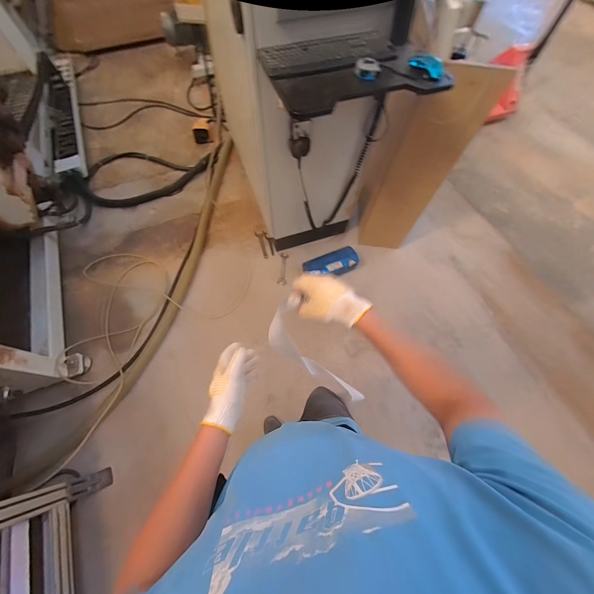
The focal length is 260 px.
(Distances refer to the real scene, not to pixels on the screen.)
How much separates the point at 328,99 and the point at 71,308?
179.8 cm

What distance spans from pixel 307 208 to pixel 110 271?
134.4 centimetres

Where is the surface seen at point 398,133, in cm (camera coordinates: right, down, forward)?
(46.0, -74.2, 117.7)

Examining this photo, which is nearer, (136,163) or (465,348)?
(465,348)

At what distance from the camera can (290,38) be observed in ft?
2.67

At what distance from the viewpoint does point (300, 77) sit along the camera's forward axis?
78.7 centimetres

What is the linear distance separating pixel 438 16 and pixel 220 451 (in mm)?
1632

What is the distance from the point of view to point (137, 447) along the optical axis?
128.7 centimetres

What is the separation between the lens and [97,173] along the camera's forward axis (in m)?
2.07

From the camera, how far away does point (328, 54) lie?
0.81 meters

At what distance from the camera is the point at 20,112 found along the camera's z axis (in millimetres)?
1459

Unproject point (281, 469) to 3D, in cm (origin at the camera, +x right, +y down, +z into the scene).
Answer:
(-2.3, 24.6, 37.1)

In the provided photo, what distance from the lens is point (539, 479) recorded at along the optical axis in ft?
0.76

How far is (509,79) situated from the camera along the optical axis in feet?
2.96

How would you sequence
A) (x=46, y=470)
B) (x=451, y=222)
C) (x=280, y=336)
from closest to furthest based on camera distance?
(x=280, y=336) < (x=46, y=470) < (x=451, y=222)

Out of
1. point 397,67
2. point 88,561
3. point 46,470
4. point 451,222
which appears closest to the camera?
point 397,67

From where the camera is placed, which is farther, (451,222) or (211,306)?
(451,222)

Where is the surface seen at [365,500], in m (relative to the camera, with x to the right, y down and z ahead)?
(0.065, 0.192, 0.244)

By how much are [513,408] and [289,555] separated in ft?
6.16

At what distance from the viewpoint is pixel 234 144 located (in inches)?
83.47

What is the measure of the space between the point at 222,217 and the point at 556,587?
2.04 metres

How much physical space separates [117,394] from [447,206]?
2587mm

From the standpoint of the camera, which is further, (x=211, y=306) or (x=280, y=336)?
(x=211, y=306)
